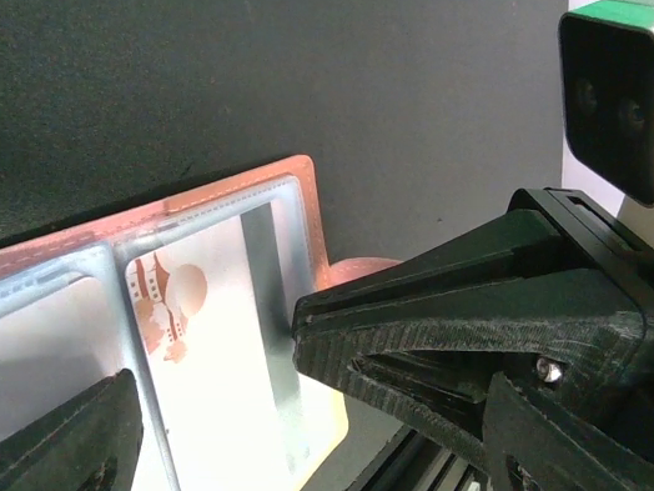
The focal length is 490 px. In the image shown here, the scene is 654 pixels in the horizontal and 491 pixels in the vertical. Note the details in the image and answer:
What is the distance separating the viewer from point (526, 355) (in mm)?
128

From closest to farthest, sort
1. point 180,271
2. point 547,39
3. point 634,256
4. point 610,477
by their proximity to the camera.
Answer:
1. point 610,477
2. point 180,271
3. point 634,256
4. point 547,39

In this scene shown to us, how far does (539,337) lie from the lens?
0.12 meters

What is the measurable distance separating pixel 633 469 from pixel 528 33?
1.354 ft

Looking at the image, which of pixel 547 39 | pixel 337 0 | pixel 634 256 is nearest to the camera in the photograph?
pixel 634 256

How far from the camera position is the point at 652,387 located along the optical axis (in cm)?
12.0

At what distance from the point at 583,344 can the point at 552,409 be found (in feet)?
0.14

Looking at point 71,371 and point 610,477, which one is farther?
point 71,371

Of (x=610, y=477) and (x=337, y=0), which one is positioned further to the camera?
(x=337, y=0)

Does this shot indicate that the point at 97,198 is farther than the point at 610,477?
Yes

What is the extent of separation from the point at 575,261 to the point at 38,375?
130mm

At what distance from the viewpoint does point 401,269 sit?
0.463 ft

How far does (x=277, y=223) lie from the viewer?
13.8 cm

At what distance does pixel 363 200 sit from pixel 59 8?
4.89 inches

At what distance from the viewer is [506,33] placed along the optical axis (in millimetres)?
343

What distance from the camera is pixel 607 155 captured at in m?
0.13

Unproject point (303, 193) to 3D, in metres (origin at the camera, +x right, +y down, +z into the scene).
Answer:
(-0.007, -0.016, 0.150)

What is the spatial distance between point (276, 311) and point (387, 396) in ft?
0.13

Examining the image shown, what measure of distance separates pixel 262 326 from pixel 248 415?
2.4cm

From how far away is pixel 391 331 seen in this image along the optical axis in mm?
125

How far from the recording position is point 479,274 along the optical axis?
0.14m

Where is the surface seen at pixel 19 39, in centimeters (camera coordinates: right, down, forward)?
(-5.5, -3.7, 8.3)

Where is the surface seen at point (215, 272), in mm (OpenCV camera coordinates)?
(-27, 7, 118)
